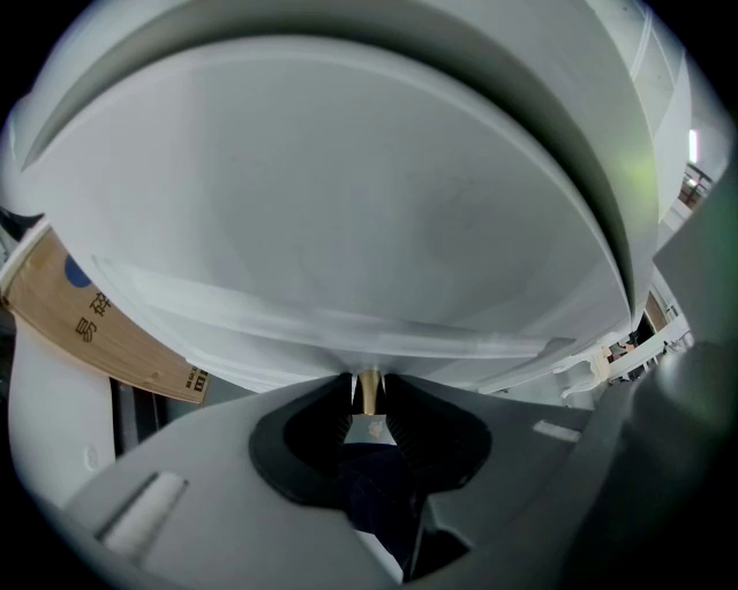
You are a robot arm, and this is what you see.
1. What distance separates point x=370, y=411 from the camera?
Maybe 0.088 meters.
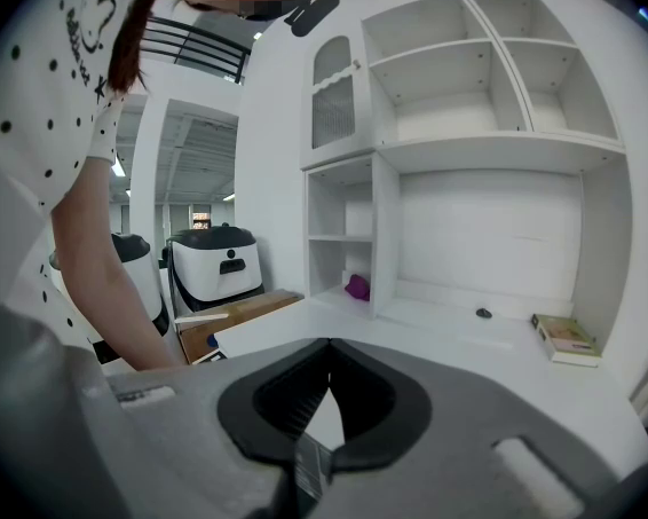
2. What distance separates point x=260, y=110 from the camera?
Maybe 1.152 meters.
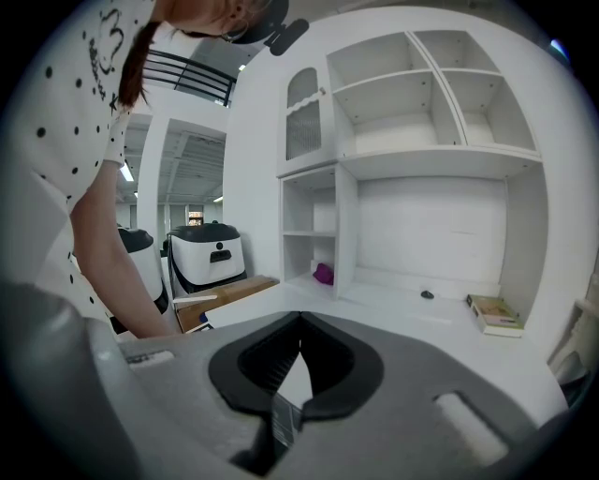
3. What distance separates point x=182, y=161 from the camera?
Maybe 2.091 meters.
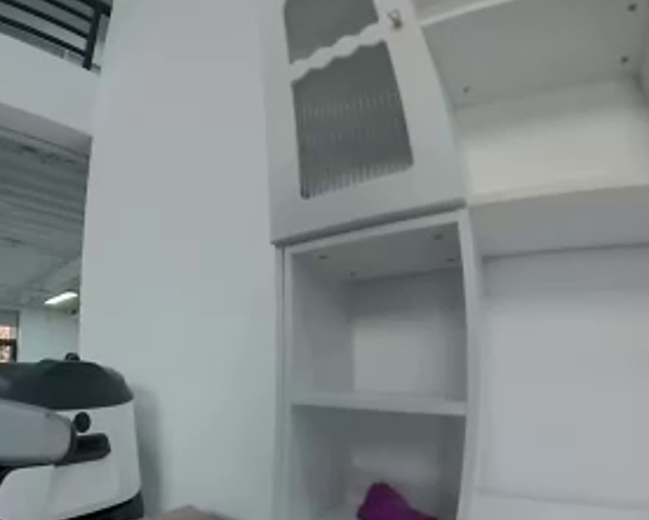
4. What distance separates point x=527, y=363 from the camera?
Maybe 0.604 meters.
